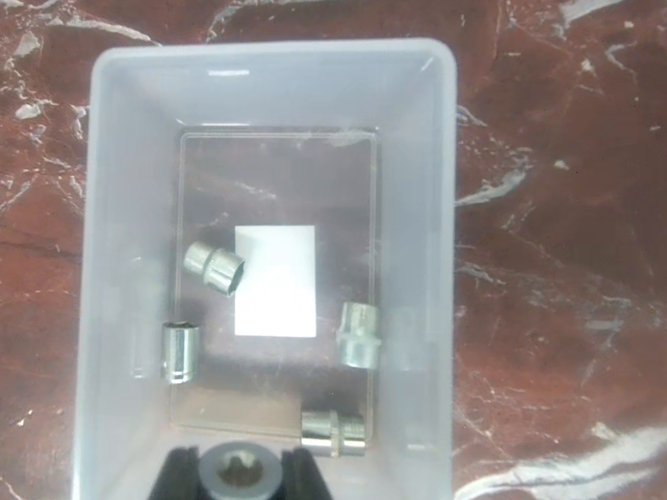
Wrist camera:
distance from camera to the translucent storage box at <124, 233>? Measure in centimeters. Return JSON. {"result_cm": 15.0}
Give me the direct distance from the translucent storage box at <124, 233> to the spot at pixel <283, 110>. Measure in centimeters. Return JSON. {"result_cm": 7.7}
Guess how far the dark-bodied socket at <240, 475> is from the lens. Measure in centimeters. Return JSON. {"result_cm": 8.1}
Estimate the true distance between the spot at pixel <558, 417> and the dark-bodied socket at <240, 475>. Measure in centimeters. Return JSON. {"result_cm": 17.2}
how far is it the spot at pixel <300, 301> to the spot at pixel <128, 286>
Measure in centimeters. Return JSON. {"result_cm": 7.7}
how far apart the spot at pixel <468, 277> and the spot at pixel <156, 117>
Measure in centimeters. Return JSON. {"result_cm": 14.5}
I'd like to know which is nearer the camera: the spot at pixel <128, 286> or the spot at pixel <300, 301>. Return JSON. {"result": "spot at pixel <128, 286>"}
